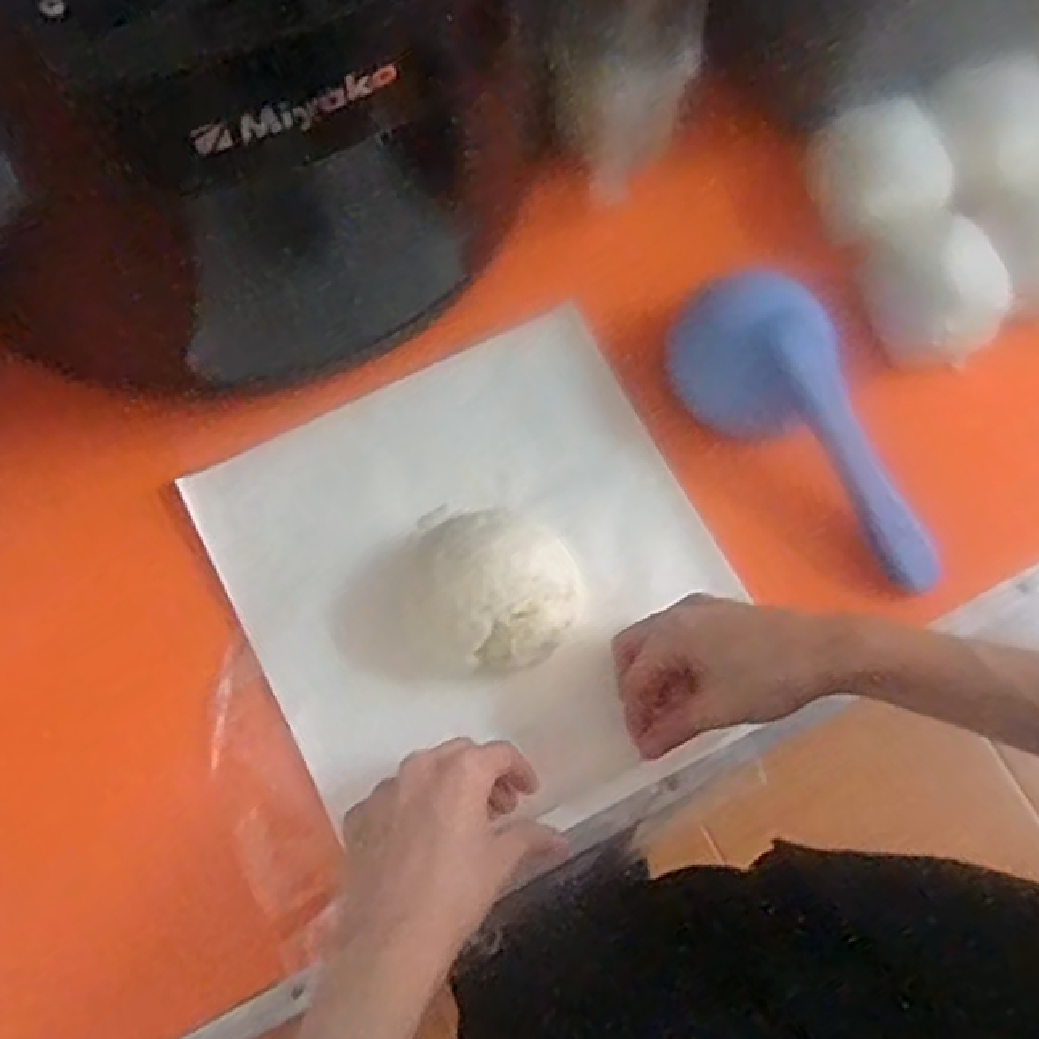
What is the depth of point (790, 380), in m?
0.51
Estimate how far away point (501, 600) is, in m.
0.49
